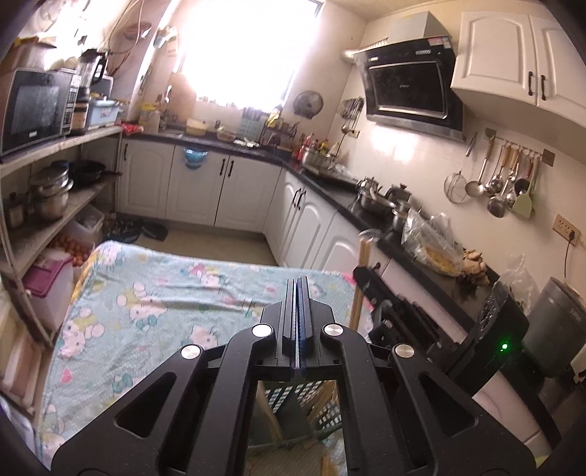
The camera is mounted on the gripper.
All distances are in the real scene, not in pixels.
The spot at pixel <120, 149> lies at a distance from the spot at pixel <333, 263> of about 61.8 inches.
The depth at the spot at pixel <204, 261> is 23.0 inches.
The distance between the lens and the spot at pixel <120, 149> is 45.6 inches.
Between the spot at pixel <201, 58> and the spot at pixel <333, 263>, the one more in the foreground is the spot at pixel <333, 263>.
